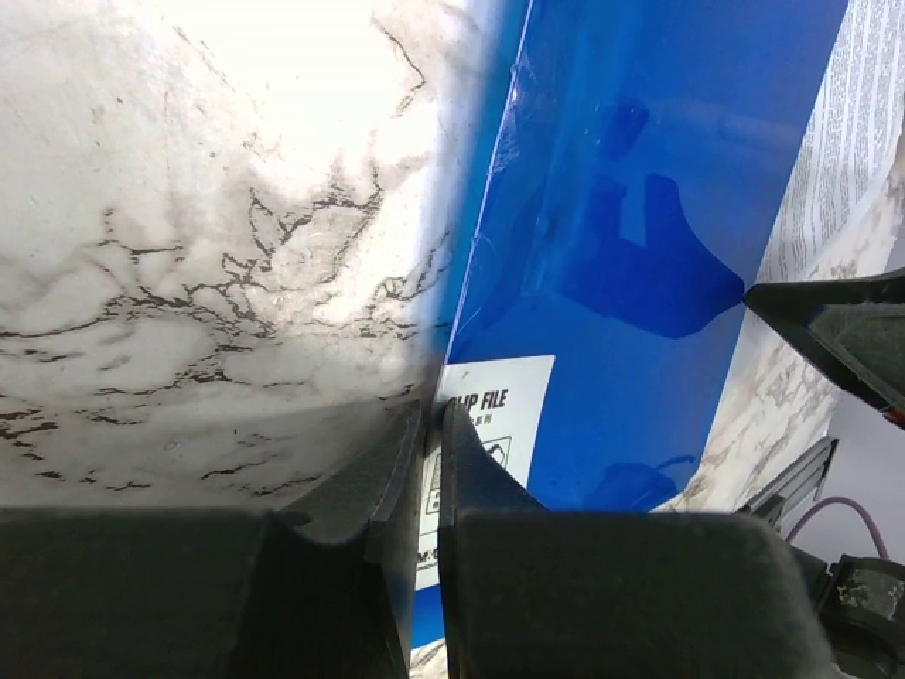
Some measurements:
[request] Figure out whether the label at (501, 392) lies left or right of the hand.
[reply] Right
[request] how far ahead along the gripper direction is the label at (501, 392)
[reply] ~1.9 centimetres
